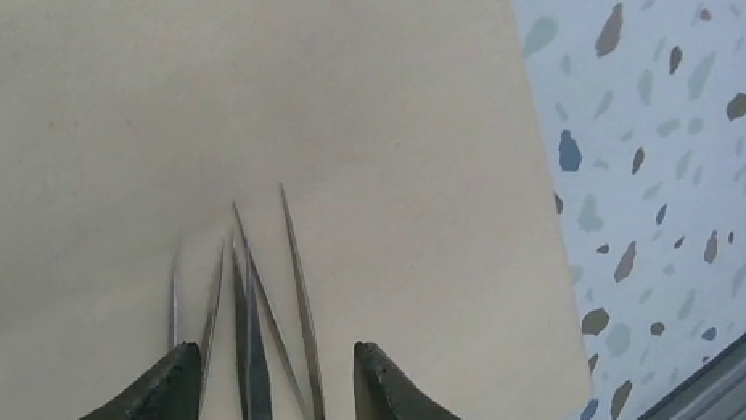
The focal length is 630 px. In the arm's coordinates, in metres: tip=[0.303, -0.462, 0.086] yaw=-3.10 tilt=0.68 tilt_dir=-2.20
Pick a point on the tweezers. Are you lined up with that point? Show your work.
Tweezers: pixel (254, 374)
Where the gripper would land if lowered vertically: (193, 260)
Error right in the picture ≈ 0.021 m
Error up in the picture ≈ -0.048 m
Picture right, in the arm's axes = (cos(yaw), sin(yaw)) = (cos(-3.10), sin(-3.10)) = (-0.999, -0.042)
Picture up, in the arm's axes = (-sin(yaw), cos(yaw)) = (0.042, -0.999)
Move = error right × picture right + error up × picture up = 0.021 × (-0.999, -0.042) + (-0.048) × (0.042, -0.999) = (-0.023, 0.047) m
Goal = tip + move = (0.303, -0.462) + (-0.023, 0.047) = (0.280, -0.415) m
Length of the move = √((-0.023)² + 0.047²) = 0.052 m
Lined up (within 0.02 m)? 0.052 ≥ 0.02, so no
